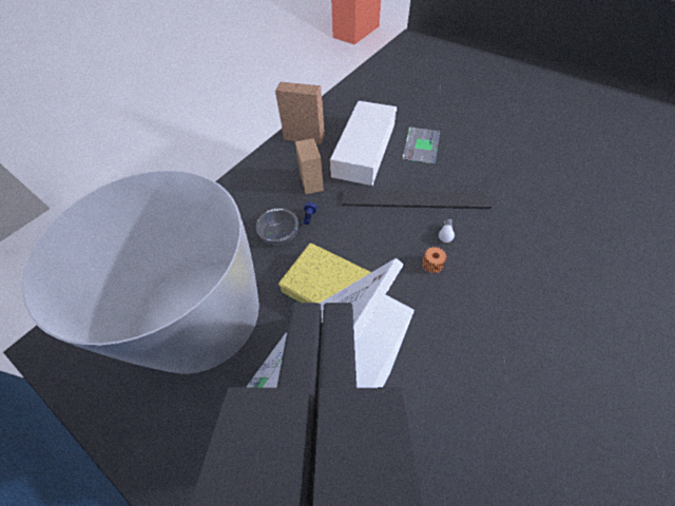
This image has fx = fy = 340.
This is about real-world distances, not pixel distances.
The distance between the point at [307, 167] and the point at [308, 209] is 6.0 centimetres.
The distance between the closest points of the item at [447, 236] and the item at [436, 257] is 2.4 centimetres.
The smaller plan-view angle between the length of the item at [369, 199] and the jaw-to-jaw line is 3 degrees.
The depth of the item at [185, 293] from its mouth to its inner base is 14.8 centimetres.
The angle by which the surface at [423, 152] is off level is 0 degrees.
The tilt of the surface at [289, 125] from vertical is 0 degrees.
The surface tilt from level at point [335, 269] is 0 degrees.
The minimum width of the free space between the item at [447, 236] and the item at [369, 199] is 3.2 centimetres.
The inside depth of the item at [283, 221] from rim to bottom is 1.5 centimetres.
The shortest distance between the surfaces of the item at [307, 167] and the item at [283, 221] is 5.1 centimetres.
